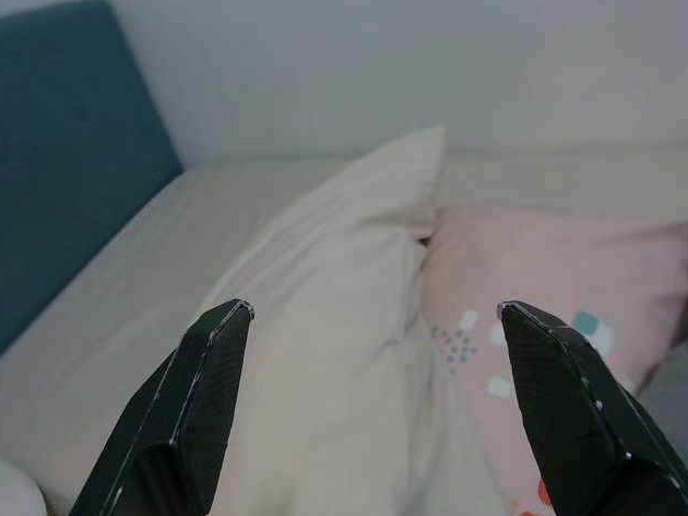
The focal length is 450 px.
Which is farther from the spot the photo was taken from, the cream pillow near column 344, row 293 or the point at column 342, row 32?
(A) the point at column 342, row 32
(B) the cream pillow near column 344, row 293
A
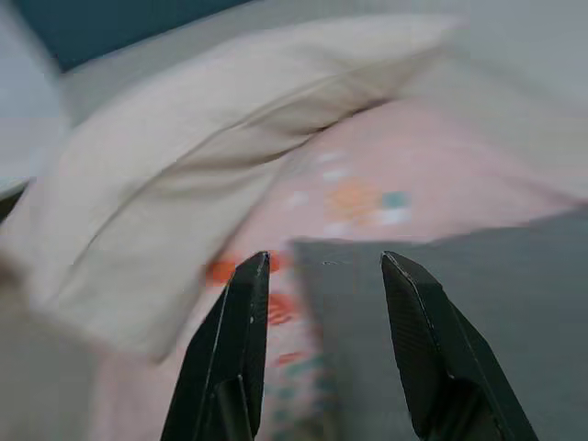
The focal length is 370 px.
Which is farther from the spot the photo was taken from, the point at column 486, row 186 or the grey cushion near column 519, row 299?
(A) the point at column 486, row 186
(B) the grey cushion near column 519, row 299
A
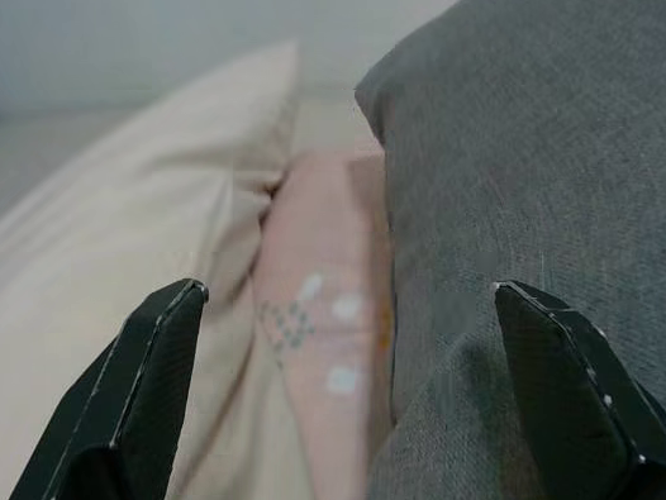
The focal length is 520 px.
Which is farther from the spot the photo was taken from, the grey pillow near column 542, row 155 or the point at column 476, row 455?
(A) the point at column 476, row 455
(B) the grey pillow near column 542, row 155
B
